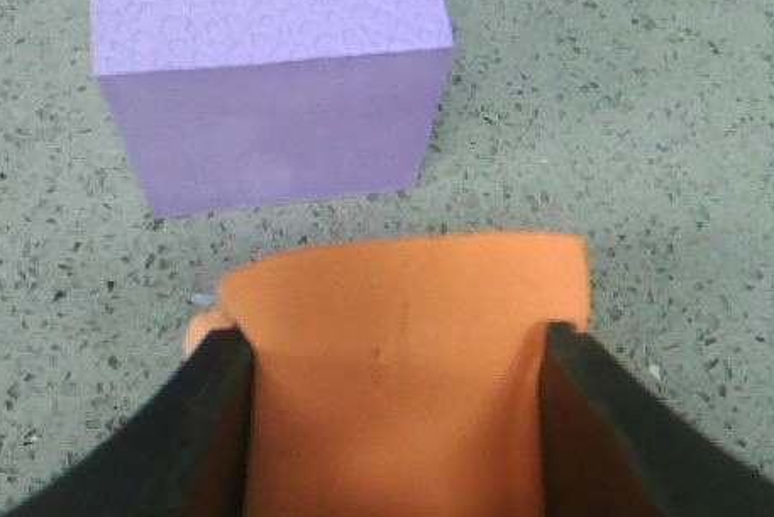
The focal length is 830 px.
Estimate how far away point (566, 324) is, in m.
0.120
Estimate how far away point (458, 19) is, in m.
0.220
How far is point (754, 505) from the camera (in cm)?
7.4
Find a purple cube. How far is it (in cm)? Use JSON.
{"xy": [271, 26], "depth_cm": 14.2}
